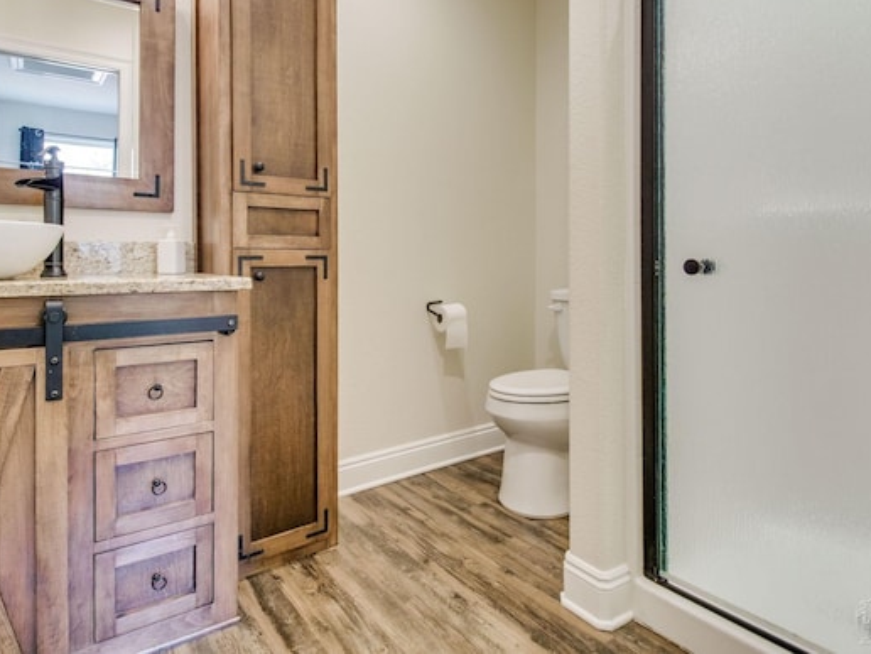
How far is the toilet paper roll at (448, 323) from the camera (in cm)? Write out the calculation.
Edges: (448, 302), (448, 350)
Physical size ≈ 22.9 cm
Size in pixels = 350 - 302 = 48 px
Focal length ≈ 580 px
Depth = focal length × physical size / size in pixels = 580 × 22.9 / 48 = 276.7 cm
